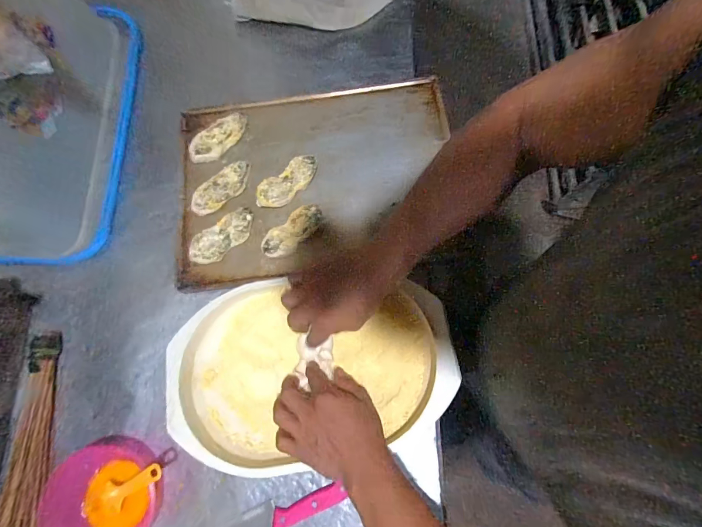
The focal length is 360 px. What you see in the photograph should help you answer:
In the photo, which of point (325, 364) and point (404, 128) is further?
point (404, 128)

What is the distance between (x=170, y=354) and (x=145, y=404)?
87 millimetres

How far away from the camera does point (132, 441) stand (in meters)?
0.508

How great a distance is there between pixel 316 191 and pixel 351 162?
78 mm

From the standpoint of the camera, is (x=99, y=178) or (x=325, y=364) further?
(x=99, y=178)

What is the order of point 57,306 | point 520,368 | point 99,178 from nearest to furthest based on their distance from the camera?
point 520,368, point 57,306, point 99,178

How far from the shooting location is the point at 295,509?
47.4 centimetres

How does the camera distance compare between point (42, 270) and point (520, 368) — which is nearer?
point (520, 368)

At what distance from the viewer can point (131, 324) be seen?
0.559m

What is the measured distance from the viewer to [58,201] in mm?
596

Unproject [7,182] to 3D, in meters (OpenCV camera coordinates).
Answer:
(-0.493, -0.116, 0.518)

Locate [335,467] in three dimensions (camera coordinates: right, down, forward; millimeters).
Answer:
(-17, 218, 389)

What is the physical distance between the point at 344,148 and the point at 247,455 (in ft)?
1.627

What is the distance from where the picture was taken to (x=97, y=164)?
628mm

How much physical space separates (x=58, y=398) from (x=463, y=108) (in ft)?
2.535

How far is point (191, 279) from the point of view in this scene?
21.98 inches

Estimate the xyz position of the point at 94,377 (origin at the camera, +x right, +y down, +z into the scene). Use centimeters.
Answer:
(-38.1, 17.0, 53.8)

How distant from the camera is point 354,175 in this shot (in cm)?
62.1

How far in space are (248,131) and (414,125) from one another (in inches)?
11.26

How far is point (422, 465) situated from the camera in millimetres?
483

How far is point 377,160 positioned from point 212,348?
1.311 feet

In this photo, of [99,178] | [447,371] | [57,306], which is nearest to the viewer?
[447,371]

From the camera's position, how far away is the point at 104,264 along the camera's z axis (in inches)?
22.54
